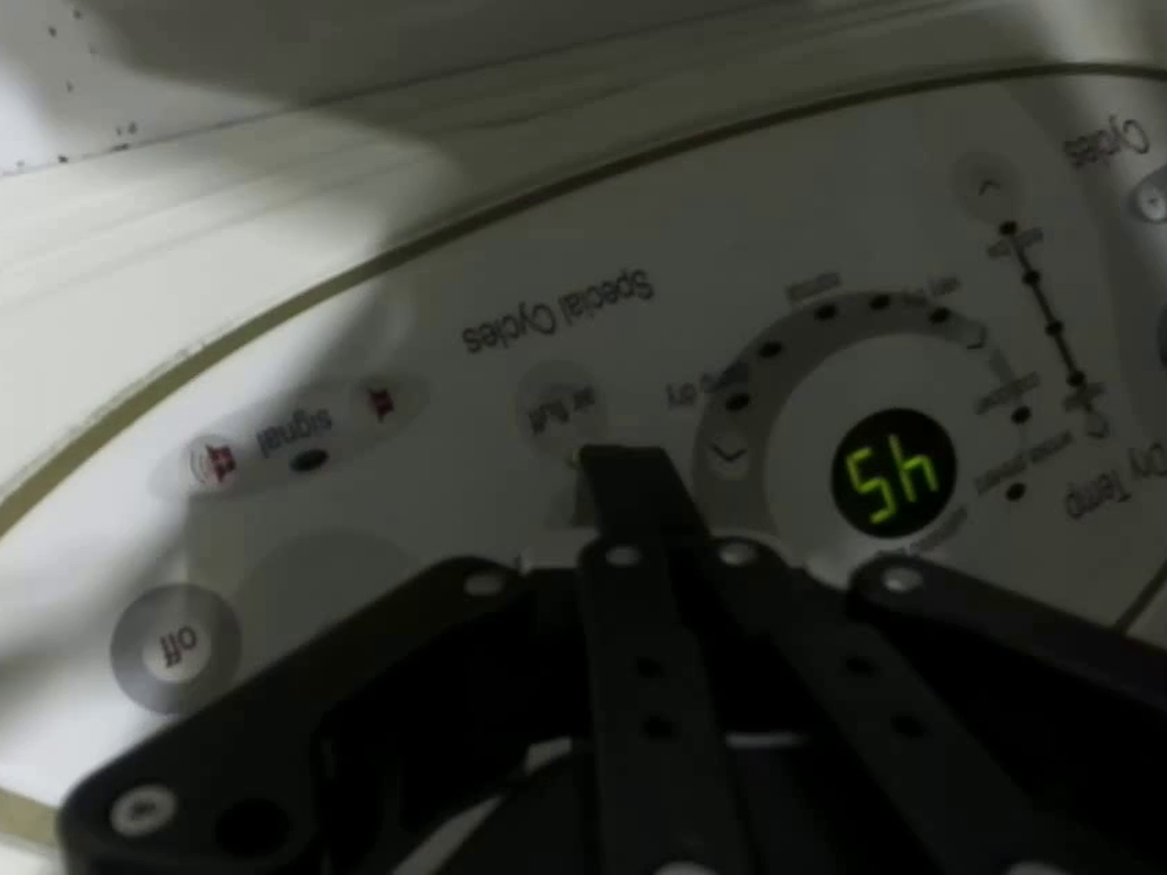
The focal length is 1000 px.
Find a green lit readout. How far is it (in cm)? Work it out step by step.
Location: (893, 471)
Endpoints: (850, 429), (937, 517)
Size in pixels = sqrt((937 - 850)^2 + (517 - 429)^2) = 124 px
True size ≈ 2.7 cm
Distance from the camera = focal length * true size / size in pixels = 1000 * 2.7 / 124 = 21.8 cm
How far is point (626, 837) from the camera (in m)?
0.07
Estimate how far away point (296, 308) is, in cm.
17.1
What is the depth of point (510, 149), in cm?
19.2
